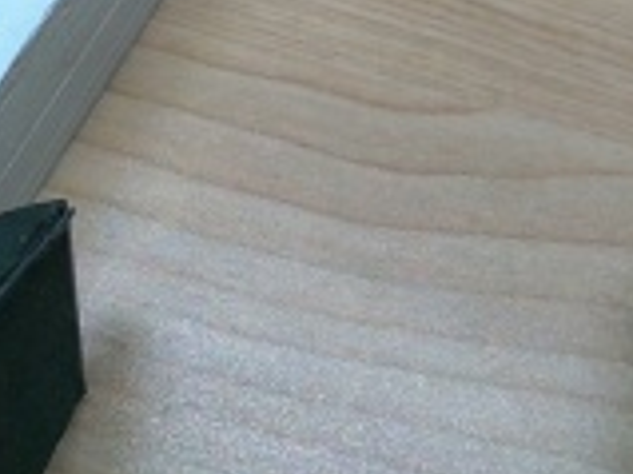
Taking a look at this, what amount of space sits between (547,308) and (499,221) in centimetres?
1.3

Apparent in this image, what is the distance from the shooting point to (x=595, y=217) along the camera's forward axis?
0.113 metres

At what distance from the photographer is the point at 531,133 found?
0.389ft

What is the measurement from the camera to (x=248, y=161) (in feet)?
0.383

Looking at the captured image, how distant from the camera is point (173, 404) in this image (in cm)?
10.2

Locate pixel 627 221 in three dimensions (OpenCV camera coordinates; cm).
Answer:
(4.0, -0.2, 11.2)

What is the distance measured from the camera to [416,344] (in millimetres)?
105

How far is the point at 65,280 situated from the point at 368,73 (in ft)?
0.188

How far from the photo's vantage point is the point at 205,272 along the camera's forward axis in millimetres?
109

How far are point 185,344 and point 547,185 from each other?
0.051 metres

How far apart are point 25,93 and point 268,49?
37 millimetres

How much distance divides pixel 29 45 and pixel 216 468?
0.176 feet

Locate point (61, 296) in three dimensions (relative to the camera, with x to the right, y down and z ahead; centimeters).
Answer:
(-2.4, 0.6, 8.3)

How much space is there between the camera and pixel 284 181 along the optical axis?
0.115 metres

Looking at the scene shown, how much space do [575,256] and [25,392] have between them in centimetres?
6.8

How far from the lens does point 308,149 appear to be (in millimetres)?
117

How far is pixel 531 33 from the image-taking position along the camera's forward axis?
126 millimetres

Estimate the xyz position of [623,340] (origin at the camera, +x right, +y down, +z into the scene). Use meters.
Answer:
(0.037, 0.012, 0.105)
